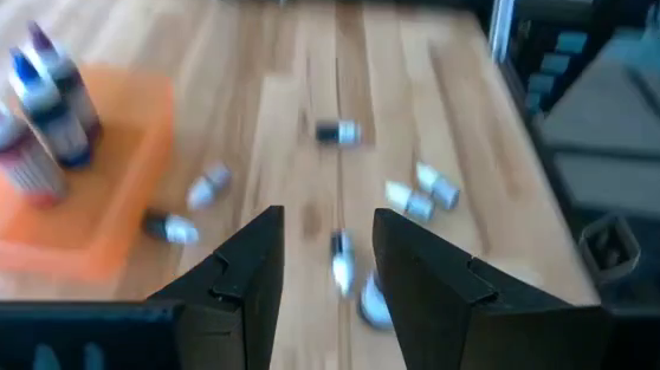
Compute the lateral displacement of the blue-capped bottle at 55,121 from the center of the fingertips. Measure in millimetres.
215 mm left to line up with the blue-capped bottle at 55,121.
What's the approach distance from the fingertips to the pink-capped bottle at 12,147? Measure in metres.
Around 0.174 m to go.
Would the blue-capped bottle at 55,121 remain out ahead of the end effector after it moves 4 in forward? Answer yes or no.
yes
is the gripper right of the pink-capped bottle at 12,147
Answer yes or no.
yes
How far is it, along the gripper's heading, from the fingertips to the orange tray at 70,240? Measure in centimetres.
Still 18.3 cm.
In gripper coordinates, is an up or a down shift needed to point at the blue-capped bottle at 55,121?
To aim directly at the blue-capped bottle at 55,121, the end effector must shift, in its own frame, down.
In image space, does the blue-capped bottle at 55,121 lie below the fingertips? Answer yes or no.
No.
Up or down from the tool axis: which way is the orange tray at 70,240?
To aim directly at the orange tray at 70,240, the end effector must shift, in its own frame, down.
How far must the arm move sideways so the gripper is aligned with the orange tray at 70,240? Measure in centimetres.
20.7 cm left, more or less.
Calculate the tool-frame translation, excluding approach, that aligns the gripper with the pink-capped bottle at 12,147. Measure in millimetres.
The sideways and vertical offset from the gripper's axis to the pink-capped bottle at 12,147 is 227 mm left and 32 mm down.
